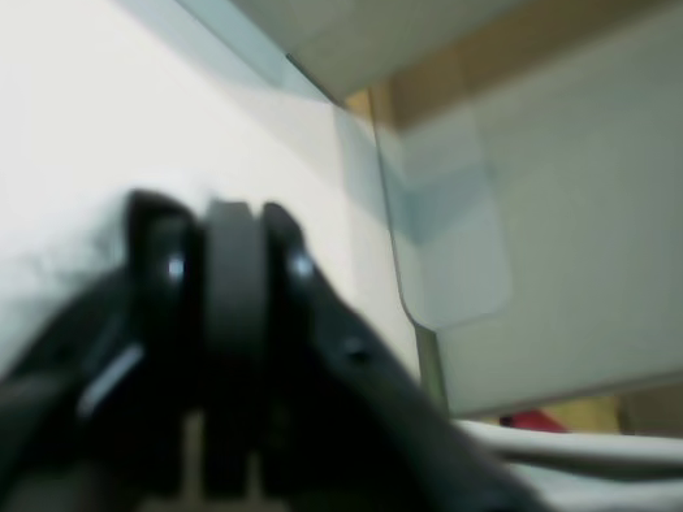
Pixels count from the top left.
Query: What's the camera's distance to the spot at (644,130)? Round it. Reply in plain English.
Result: The camera depth at the spot at (644,130) is 76 cm.
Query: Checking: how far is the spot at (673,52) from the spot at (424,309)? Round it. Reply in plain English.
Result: As the crow flies, the spot at (673,52) to the spot at (424,309) is 35 cm.
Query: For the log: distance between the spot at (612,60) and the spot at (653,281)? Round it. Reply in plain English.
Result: The 3D distance between the spot at (612,60) and the spot at (653,281) comes to 24 cm.
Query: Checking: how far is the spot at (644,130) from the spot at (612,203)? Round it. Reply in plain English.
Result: The spot at (644,130) and the spot at (612,203) sit about 8 cm from each other.
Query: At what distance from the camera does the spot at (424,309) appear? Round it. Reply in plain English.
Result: Along the camera's viewing axis, the spot at (424,309) is 80 cm out.
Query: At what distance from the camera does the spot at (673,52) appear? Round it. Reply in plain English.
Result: Relative to the camera, the spot at (673,52) sits at a depth of 77 cm.
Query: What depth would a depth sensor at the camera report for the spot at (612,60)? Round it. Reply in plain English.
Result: The estimated depth of the spot at (612,60) from the camera is 80 cm.
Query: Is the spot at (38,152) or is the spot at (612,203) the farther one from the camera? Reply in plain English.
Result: Between the spot at (38,152) and the spot at (612,203), the one lying at greater depth is the spot at (612,203).
